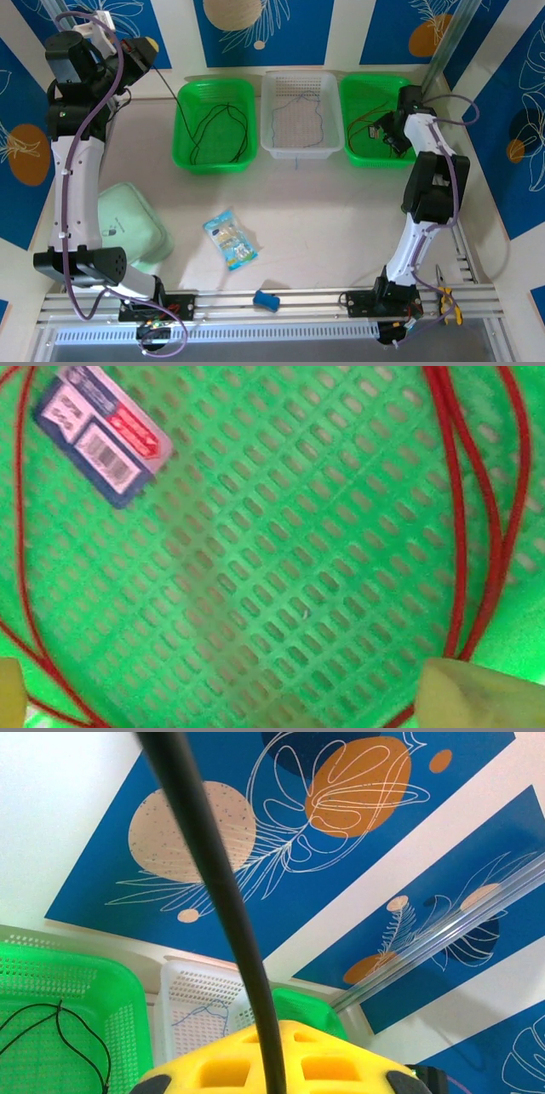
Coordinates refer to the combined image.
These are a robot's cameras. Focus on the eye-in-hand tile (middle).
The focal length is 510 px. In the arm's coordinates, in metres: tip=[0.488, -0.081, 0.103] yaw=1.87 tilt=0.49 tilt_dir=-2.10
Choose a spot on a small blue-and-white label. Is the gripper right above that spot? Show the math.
Small blue-and-white label: at (102, 428)
Where the gripper would land: (302, 580)
Gap right in the picture ≈ -0.074 m
Gap up in the picture ≈ 0.051 m
Picture right, in the arm's axes = (cos(yaw), sin(yaw)) = (cos(1.87), sin(1.87)) = (-0.295, 0.956)
Picture up, in the arm's axes = (-sin(yaw), cos(yaw)) = (-0.956, -0.295)
Move = gap right × picture right + gap up × picture up = -0.074 × (-0.295, 0.956) + 0.051 × (-0.956, -0.295) = (-0.027, -0.086) m
New position = tip + move = (0.488, -0.081) + (-0.027, -0.086) = (0.461, -0.167) m
Length of the move = √((-0.027)² + (-0.086)²) = 0.090 m
Lined up (within 0.02 m)? 0.090 ≥ 0.02, so no
